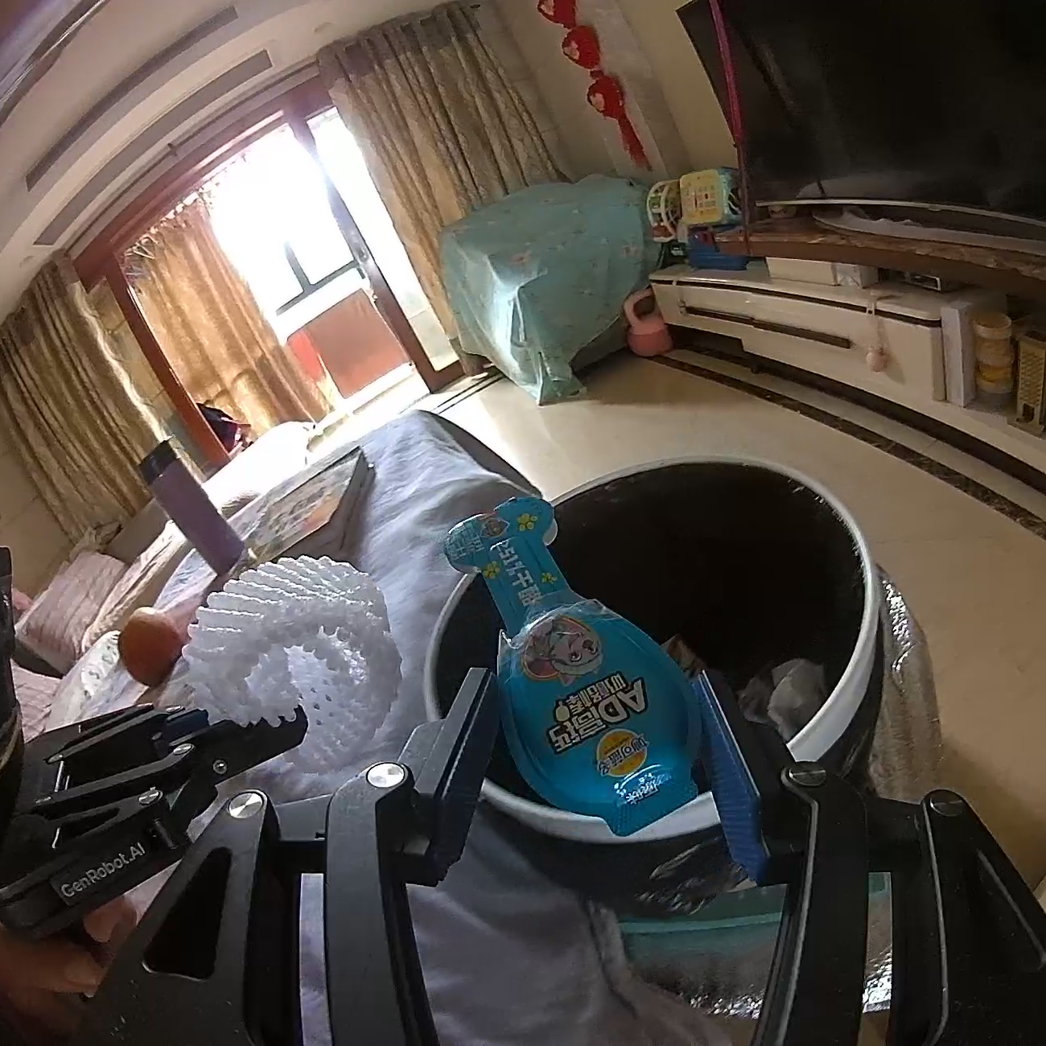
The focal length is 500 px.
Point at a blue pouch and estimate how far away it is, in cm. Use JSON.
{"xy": [601, 717], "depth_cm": 10.0}
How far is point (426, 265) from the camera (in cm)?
212.0
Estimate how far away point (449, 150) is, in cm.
182.8
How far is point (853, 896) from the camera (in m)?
0.047
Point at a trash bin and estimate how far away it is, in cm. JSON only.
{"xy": [743, 561], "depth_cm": 26.4}
